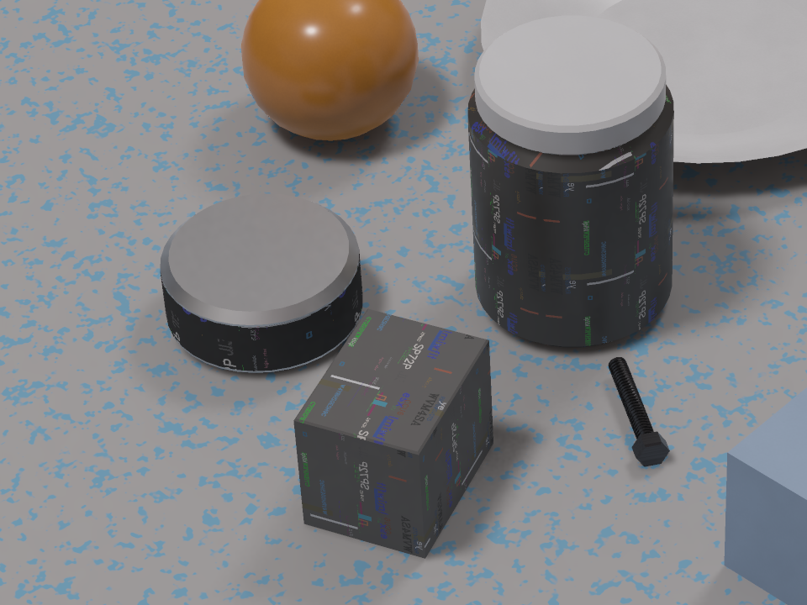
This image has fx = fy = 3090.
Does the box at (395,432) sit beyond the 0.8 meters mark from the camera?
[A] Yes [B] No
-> [A]
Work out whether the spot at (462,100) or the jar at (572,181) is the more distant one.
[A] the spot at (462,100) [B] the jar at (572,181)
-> [A]
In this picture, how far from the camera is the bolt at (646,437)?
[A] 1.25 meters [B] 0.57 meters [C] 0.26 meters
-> [A]
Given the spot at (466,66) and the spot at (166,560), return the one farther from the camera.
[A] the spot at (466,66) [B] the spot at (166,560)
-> [A]
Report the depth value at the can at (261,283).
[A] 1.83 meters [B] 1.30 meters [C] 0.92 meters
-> [B]
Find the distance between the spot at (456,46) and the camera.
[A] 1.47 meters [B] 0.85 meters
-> [A]
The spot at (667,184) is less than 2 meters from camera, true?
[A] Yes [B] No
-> [A]
